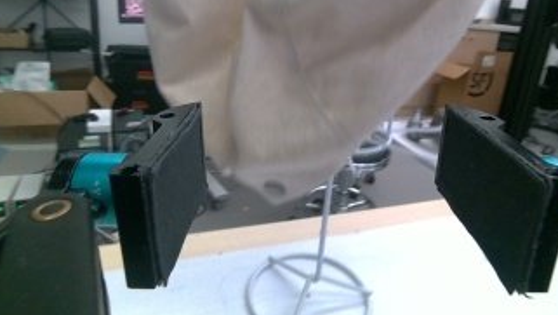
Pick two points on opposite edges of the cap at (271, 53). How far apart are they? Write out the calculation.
Physical size ≈ 16.0 cm
Opposite edges: (152, 53), (449, 53)
Size in pixels = 449 - 152 = 297 px
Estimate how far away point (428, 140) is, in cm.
277.7
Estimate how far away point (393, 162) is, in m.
2.393
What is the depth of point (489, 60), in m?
3.084
